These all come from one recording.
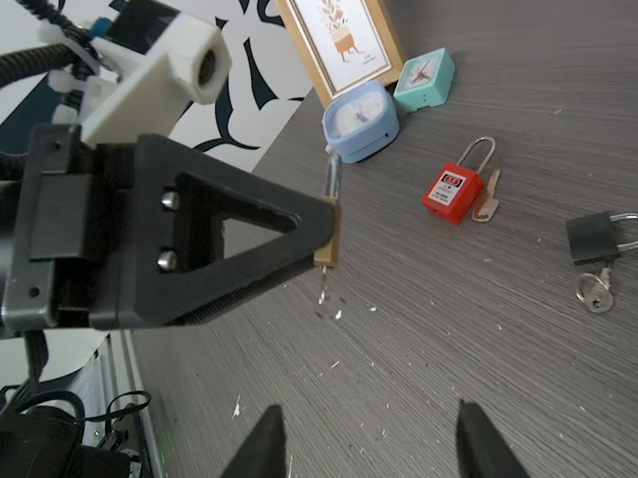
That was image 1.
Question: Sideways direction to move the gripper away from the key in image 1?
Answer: left

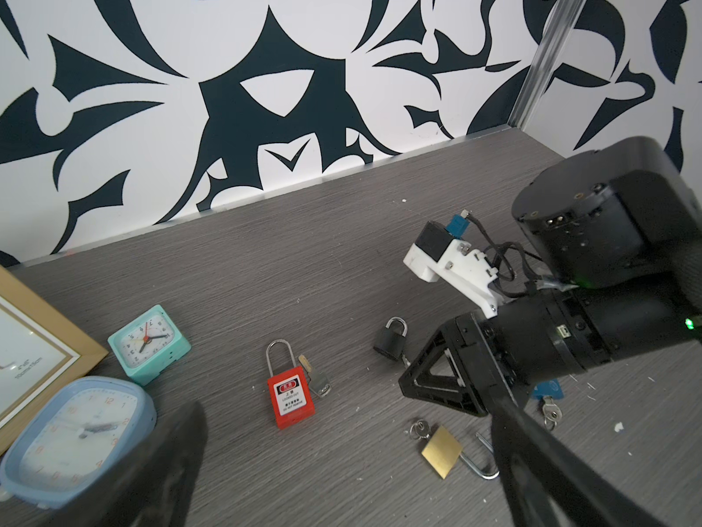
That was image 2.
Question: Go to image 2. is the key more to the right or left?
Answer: right

